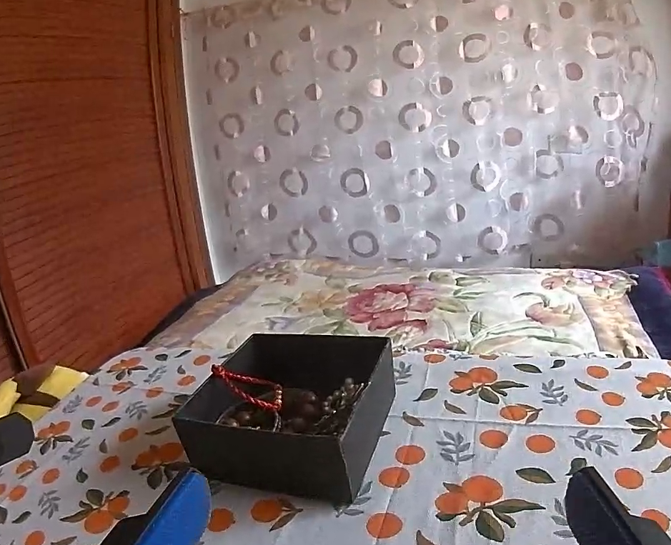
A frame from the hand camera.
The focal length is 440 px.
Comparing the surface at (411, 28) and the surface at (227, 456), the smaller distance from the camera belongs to the surface at (227, 456).
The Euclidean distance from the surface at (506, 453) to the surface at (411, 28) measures 2.09 m.
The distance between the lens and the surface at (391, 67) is 1.96 m.
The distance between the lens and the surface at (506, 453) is 0.27 m.
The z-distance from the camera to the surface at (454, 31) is 1.82 m.
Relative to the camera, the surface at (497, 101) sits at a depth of 1.87 m.
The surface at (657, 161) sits 1.69 m from the camera.
